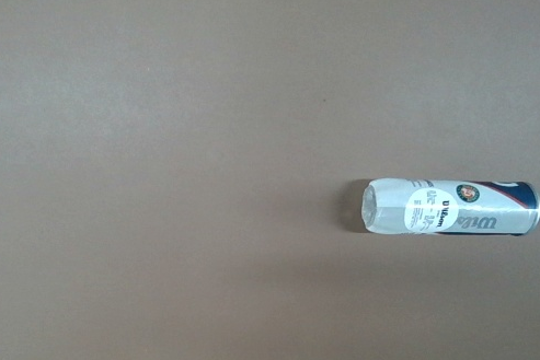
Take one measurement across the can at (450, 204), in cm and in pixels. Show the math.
Actual size ≈ 7.0 cm
Opposite edges: (450, 234), (451, 181)
Size in the image = √((451 - 450)² + (234 - 181)²) = 53 px
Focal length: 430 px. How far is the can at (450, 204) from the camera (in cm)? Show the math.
Depth = focal length × actual size / size in the image = 430 × 7.0 / 53 = 56.8 cm
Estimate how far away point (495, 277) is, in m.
0.641
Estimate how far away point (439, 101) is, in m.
0.581
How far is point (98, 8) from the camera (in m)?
0.544
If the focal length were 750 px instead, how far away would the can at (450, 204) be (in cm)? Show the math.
Depth = focal length × actual size / size in the image = 750 × 7.0 / 53 = 99.1 cm
